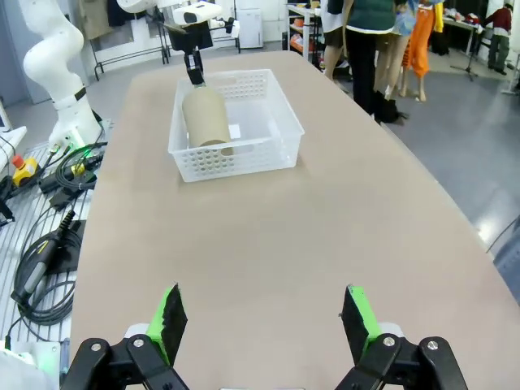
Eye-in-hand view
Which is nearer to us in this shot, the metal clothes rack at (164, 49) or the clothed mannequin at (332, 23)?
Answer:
clothed mannequin
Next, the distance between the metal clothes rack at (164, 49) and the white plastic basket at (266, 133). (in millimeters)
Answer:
3622
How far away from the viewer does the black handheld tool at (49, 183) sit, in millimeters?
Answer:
692
